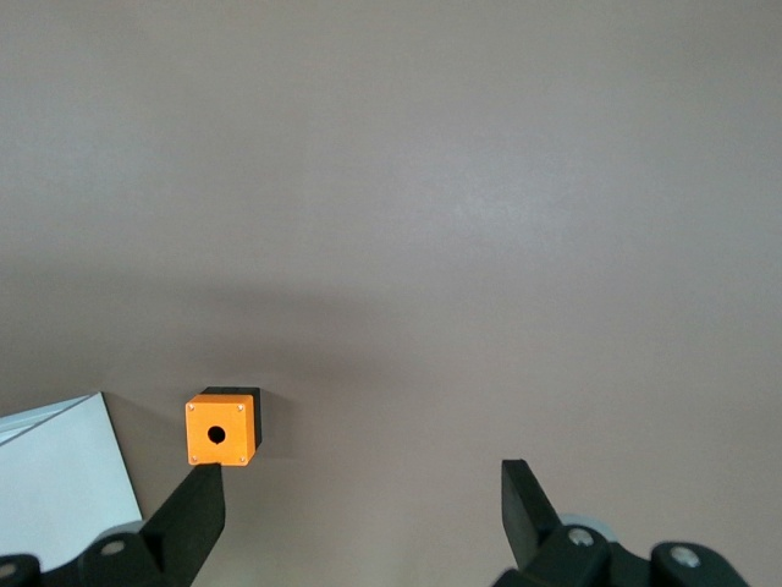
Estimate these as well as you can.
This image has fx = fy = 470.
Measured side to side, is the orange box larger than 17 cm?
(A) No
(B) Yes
(A) No
